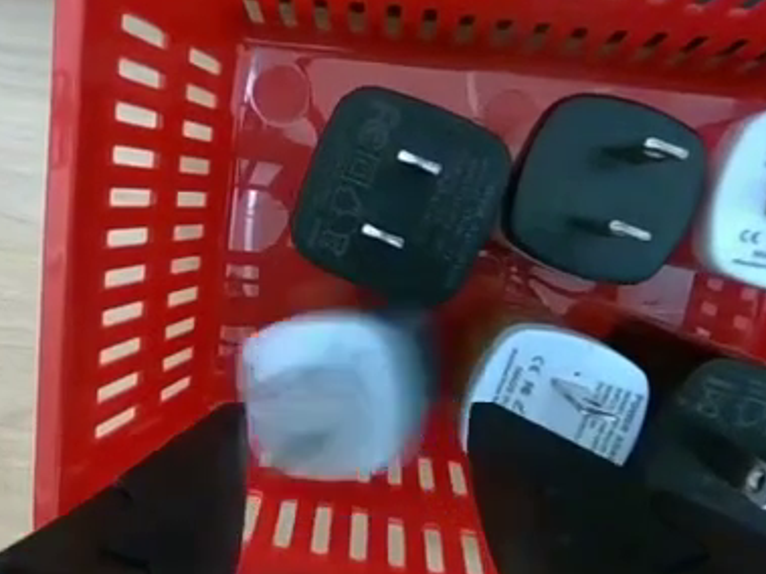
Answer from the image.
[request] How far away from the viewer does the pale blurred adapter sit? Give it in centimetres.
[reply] 10.8 centimetres
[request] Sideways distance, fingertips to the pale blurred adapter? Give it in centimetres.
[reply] left 0.4 centimetres
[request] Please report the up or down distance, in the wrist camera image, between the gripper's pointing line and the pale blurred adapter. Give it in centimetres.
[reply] up 0.6 centimetres
